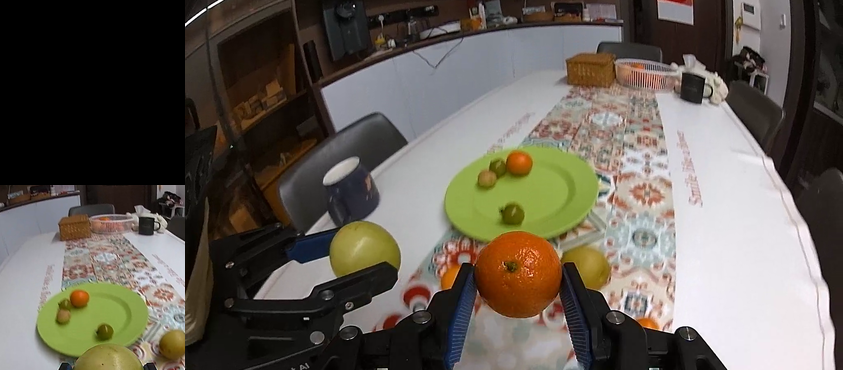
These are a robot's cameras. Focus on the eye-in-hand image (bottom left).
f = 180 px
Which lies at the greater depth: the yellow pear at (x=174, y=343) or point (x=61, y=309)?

Point (x=61, y=309)

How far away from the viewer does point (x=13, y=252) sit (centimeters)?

About 87.3 cm

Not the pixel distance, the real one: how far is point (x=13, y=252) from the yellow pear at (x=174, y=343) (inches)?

About 34.0 in

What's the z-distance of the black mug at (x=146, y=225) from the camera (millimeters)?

About 888 mm

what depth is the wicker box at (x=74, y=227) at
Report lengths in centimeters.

About 88.2 cm

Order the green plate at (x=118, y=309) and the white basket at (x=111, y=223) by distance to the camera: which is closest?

The green plate

